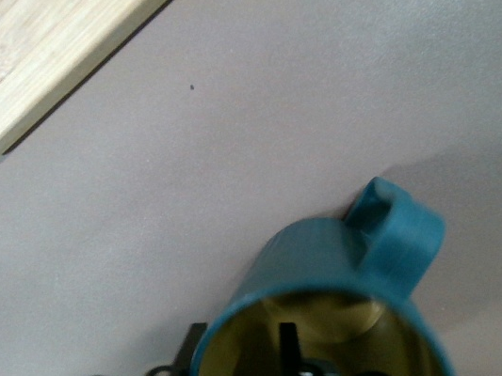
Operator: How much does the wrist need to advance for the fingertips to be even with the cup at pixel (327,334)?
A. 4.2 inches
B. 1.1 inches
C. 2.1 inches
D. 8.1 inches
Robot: B
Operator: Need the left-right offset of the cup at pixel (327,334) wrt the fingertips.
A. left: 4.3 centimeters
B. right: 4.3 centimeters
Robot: B
